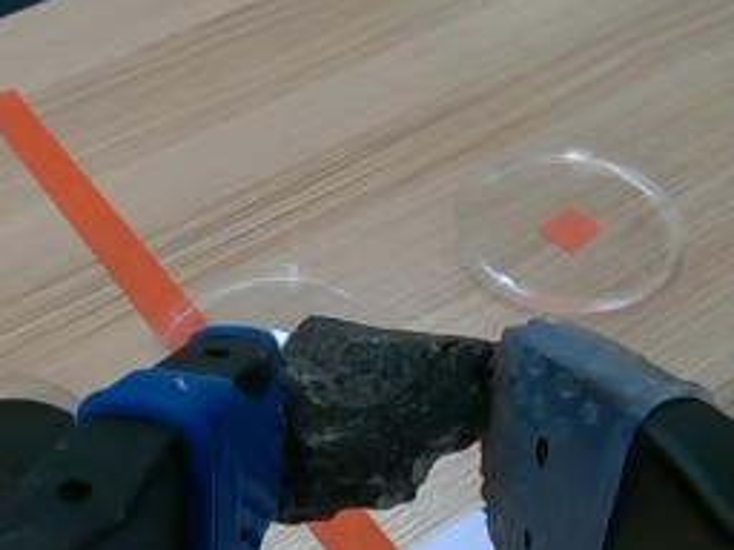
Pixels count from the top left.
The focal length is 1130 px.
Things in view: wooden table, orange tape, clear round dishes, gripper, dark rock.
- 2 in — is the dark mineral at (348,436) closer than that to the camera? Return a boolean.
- False
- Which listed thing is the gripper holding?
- Rock
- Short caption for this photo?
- Gripper holding a rough chunk above a table
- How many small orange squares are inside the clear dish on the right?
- There is one small orange square in it.
